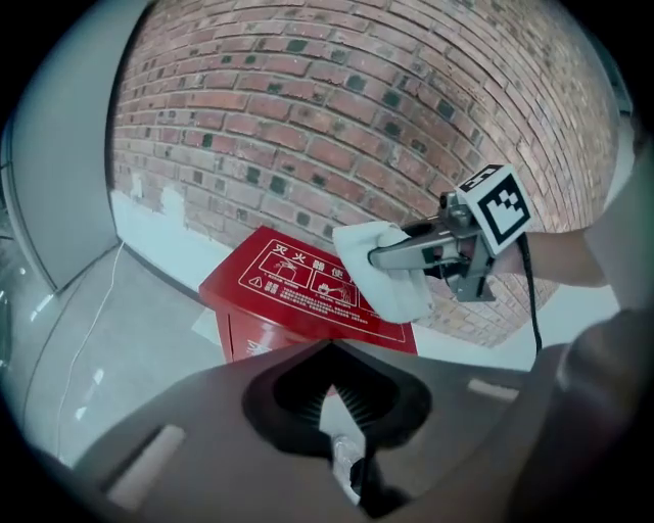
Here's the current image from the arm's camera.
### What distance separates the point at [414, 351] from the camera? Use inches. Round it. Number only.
9

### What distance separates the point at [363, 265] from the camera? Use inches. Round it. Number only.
8

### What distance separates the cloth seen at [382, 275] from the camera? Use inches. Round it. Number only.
8

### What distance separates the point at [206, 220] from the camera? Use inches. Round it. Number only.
17

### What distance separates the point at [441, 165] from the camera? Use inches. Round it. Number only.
11

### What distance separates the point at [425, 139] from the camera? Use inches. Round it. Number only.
10

